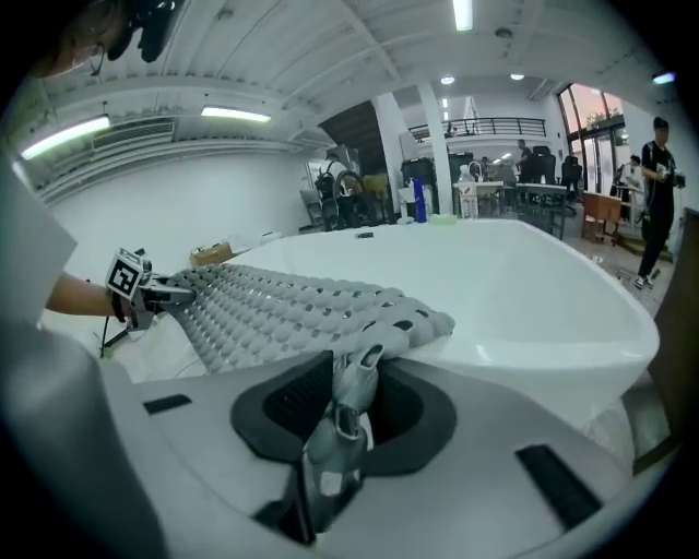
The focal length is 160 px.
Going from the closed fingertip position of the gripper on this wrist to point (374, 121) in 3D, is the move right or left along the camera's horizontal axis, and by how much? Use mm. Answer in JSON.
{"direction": "right", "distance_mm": 528}

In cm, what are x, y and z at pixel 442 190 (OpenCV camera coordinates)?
(144.8, -129.4, 218.5)

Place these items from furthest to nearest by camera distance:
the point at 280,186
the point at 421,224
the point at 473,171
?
the point at 280,186 > the point at 473,171 > the point at 421,224

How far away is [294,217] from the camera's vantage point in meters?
4.165

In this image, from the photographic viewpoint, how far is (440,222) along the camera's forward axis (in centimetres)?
63.2

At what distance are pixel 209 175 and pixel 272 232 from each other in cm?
184.3

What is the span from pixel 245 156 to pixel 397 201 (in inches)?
134.04

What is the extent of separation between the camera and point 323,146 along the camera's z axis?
393.8 centimetres

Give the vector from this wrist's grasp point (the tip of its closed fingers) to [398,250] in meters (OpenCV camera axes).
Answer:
(0.238, -0.165, 0.644)

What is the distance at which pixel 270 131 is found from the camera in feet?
8.891

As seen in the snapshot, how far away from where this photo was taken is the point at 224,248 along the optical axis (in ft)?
7.187

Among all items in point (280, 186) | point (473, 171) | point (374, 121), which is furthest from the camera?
point (280, 186)

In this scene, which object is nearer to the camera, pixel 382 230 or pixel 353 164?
pixel 382 230

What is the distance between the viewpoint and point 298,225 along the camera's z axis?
14.129 feet

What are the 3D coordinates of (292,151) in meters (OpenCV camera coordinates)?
(-1.476, -3.225, 3.610)

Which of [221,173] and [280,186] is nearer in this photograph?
[221,173]

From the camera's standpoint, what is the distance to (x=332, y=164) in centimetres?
215.2

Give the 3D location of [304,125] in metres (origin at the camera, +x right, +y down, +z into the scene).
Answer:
(-0.944, -3.175, 2.732)

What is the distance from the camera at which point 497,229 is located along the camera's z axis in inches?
19.71

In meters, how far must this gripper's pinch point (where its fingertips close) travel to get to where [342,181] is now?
2.617

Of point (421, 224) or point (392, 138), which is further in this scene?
point (392, 138)

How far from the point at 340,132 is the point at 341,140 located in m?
0.205

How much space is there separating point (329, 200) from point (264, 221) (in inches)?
79.74

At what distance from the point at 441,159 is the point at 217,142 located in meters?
3.904

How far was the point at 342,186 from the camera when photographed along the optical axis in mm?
2299

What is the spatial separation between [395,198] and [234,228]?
3248 millimetres
